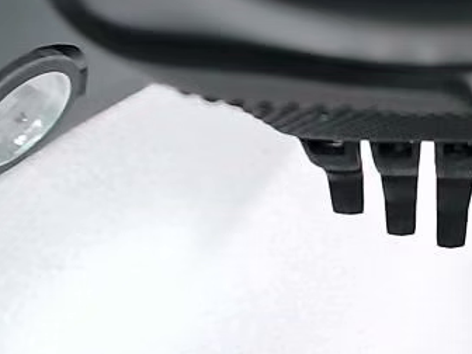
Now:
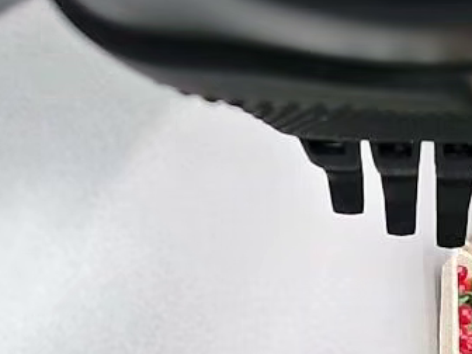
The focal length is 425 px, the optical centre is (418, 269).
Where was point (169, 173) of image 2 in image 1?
[292, 205]
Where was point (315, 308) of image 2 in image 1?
[408, 333]
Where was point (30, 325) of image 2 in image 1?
[182, 326]
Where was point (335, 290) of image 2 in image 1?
[425, 318]
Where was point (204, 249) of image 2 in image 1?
[317, 272]
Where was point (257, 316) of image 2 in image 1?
[358, 336]
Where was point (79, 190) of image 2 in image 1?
[225, 216]
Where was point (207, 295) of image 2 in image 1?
[317, 313]
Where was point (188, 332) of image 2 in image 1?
[301, 345]
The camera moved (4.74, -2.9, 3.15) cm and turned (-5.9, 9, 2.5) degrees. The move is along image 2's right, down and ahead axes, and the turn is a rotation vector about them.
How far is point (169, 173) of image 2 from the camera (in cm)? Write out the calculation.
Match in image 1: (292, 205)
Lens distortion: small
Without the rotation = (292, 205) rotated by (5.9, -9, -2.5) degrees = (207, 161)
Parallax in x = 207 - 169 = 38 px
Pixels from centre = 207 - 418 = -211 px
Depth = (focal length * move right - pixels from centre * move ahead) / parallax = (425 * 4.74 - (-211) * 3.15) / 38 = (2014.5 - (-664.65)) / 38 = 2679.15 / 38 = 70.5 cm
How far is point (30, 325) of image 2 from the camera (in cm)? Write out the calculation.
Match in image 1: (182, 326)
Lens distortion: small
Without the rotation = (182, 326) rotated by (5.9, -9, -2.5) degrees = (91, 298)
Parallax in x = 91 - 30 = 61 px
Pixels from centre = 91 - 418 = -327 px
Depth = (focal length * move right - pixels from centre * move ahead) / parallax = (425 * 4.74 - (-327) * 3.15) / 61 = (2014.5 - (-1030.05)) / 61 = 3044.55 / 61 = 49.9 cm
